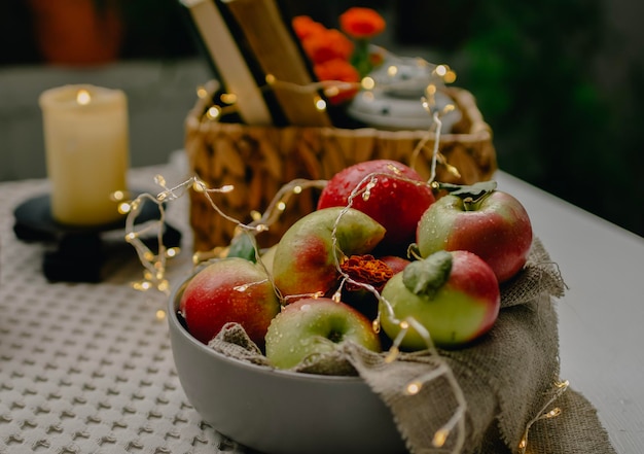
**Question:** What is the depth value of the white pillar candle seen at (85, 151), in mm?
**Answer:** 1058 mm, roughly.

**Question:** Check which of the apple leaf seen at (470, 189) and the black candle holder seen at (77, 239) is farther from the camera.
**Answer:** The black candle holder is further.

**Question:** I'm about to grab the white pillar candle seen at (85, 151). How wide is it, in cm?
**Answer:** Roughly 7.9 cm.

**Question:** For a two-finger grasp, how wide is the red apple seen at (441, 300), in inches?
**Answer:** 3.0 in or so.

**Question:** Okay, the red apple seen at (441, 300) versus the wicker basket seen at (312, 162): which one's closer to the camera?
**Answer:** Looks like the red apple.

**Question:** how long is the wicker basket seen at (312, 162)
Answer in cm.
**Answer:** Maybe 28.9 cm.

